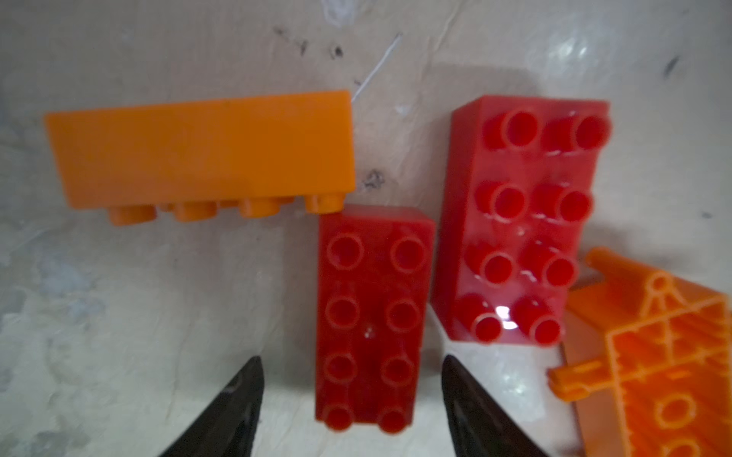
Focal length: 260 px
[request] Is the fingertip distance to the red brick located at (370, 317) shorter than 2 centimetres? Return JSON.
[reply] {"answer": false}
